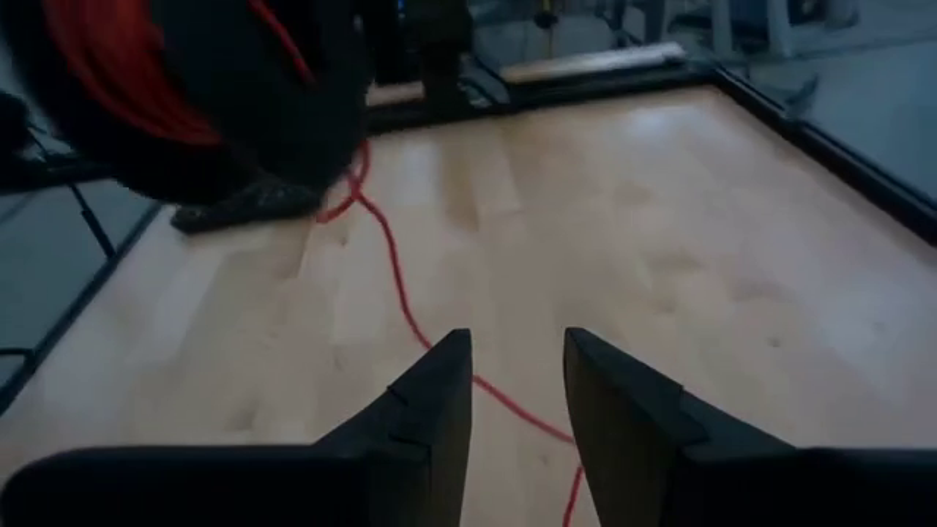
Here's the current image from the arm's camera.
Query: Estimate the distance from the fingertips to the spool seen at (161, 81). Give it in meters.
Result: about 0.098 meters
